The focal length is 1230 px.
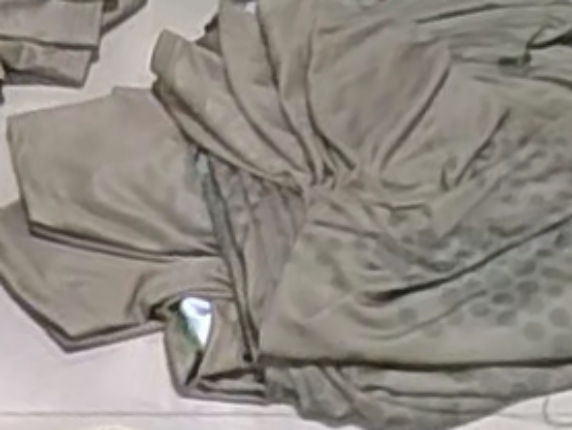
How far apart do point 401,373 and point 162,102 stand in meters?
0.287

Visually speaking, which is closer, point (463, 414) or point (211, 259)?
point (463, 414)

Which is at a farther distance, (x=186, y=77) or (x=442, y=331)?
(x=186, y=77)

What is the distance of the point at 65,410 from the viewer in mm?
703

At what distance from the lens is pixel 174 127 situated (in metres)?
0.857

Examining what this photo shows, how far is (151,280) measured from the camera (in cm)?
77.0

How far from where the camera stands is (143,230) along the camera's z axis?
2.619 feet

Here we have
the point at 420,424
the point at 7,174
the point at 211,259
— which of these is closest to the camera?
the point at 420,424

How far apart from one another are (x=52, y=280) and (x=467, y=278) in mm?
256

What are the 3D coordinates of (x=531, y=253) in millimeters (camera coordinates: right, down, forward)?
(150, 23, 754)

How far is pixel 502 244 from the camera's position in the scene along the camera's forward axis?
755 mm

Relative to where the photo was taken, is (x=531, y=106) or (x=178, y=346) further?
(x=531, y=106)

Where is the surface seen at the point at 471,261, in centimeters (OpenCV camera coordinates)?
(11.2, 2.8, 74.6)

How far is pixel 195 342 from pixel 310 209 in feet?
0.354

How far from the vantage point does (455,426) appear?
69.8 cm

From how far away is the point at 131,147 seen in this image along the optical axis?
2.795ft

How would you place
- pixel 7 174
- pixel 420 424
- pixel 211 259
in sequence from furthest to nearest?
pixel 7 174
pixel 211 259
pixel 420 424

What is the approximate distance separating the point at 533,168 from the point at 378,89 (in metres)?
0.119

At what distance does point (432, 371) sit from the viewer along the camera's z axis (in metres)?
0.703

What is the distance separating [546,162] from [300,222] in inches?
6.98

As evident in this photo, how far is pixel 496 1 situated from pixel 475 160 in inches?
6.84

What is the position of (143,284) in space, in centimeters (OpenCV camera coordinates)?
(-8.8, 4.3, 76.6)

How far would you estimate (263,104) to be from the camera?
0.824 meters
